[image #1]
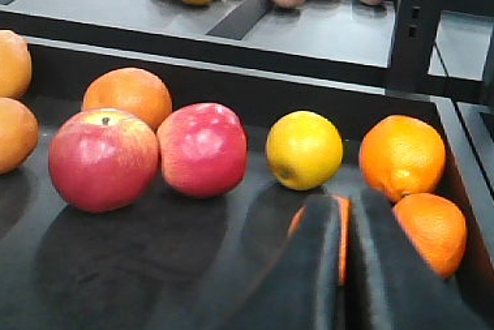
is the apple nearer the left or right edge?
Left.

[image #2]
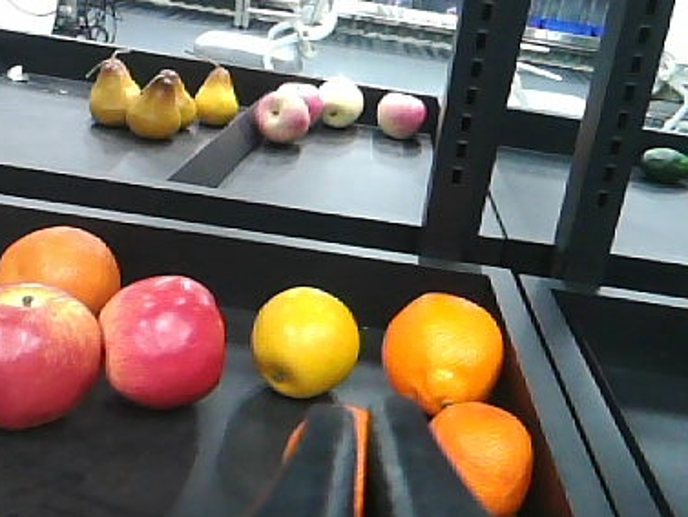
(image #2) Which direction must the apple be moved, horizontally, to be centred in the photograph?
Right.

